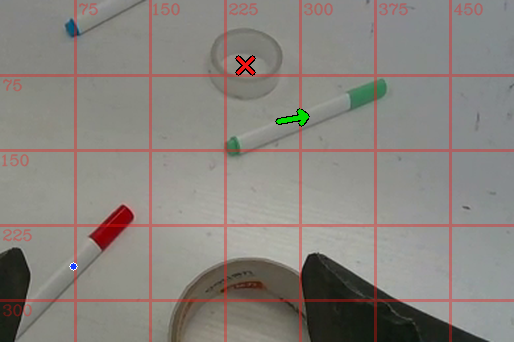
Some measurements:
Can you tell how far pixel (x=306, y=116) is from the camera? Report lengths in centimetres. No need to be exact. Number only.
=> 36
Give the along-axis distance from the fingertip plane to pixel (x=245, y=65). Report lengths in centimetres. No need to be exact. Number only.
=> 24
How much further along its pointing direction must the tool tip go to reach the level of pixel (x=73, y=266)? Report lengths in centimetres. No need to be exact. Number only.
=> 9
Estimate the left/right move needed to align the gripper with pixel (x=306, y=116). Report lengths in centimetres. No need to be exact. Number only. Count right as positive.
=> 9
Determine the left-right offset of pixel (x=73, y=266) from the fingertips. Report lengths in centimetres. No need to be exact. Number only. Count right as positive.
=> -6
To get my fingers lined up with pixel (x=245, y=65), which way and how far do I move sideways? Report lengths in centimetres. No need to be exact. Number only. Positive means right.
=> 5
